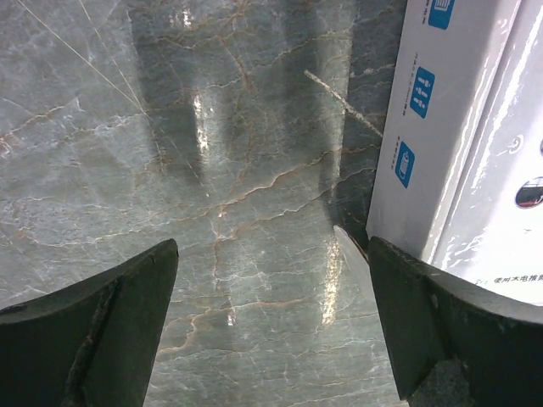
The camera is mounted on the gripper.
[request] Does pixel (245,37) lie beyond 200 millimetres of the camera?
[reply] No.
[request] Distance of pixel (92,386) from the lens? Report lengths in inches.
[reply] Roughly 3.1 inches.
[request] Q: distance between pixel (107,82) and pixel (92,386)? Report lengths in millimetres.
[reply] Roughly 118 millimetres in a straight line.
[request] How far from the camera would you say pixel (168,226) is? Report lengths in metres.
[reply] The camera is 0.187 metres from pixel (168,226).
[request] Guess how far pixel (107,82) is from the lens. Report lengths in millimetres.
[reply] Roughly 142 millimetres from the viewpoint.
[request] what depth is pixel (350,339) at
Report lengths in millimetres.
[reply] I'd estimate 261 millimetres.
